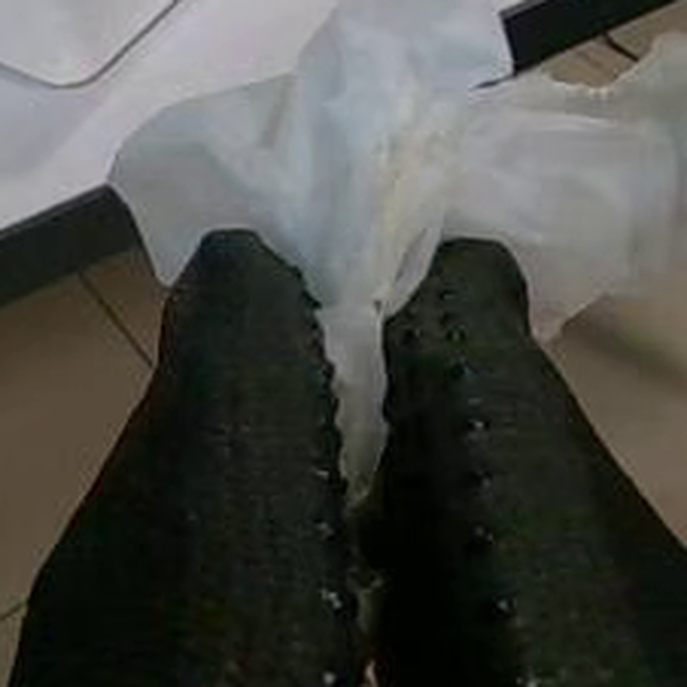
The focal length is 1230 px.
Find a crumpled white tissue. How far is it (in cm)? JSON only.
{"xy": [414, 144], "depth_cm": 8.9}
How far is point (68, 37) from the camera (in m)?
0.214
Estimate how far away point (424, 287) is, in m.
0.082
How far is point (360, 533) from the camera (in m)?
0.075
